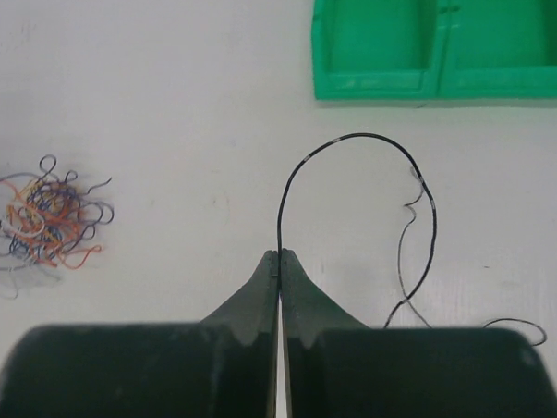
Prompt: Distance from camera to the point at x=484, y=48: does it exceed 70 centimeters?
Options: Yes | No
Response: No

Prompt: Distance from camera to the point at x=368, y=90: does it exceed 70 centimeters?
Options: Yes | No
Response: No

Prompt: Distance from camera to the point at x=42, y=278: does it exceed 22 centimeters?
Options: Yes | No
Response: Yes

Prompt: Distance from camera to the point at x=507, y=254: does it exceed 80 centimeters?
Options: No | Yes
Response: No

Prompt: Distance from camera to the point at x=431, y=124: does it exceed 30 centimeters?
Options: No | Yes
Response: Yes

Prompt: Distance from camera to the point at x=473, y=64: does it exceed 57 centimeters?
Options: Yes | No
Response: No

